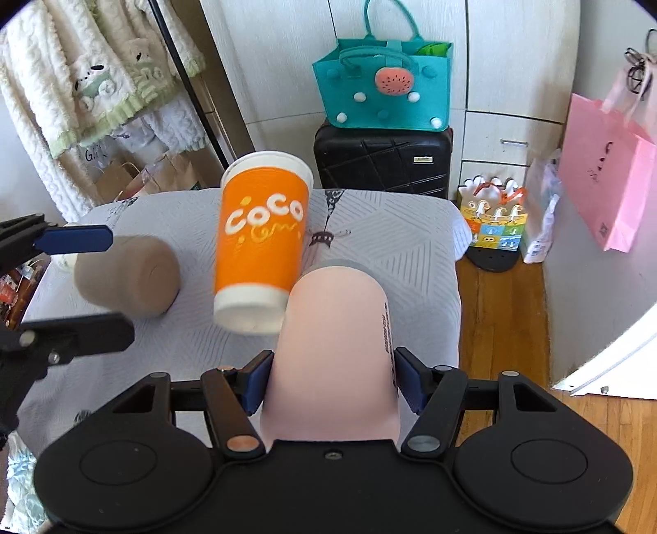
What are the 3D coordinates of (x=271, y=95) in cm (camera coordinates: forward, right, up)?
(78.5, -17.7, 57.9)

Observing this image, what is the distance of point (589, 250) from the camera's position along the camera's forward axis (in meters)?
0.590

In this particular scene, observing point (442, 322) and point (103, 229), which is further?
point (442, 322)

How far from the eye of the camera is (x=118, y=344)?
0.101 meters

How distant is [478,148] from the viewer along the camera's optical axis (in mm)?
827

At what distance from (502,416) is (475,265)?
1104 mm

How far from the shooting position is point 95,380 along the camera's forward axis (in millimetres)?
232

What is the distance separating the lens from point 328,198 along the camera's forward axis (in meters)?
0.308

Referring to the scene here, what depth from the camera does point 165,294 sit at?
24.8 centimetres

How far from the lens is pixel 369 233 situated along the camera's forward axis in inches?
10.81

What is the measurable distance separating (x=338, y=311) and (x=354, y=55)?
0.494 meters

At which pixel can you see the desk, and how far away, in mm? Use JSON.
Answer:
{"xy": [410, 229], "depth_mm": 268}

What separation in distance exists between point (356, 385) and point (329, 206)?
0.745ft

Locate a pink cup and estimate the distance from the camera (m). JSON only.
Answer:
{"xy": [335, 349], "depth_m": 0.118}

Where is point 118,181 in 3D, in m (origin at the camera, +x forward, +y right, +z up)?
(1.163, -1.032, 0.511)

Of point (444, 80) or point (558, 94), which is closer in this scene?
point (444, 80)

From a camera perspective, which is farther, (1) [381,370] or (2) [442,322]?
(2) [442,322]

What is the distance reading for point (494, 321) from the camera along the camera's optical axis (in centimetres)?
92.6

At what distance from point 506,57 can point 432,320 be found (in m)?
0.830

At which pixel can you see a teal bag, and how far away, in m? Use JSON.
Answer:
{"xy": [381, 86], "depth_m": 0.525}
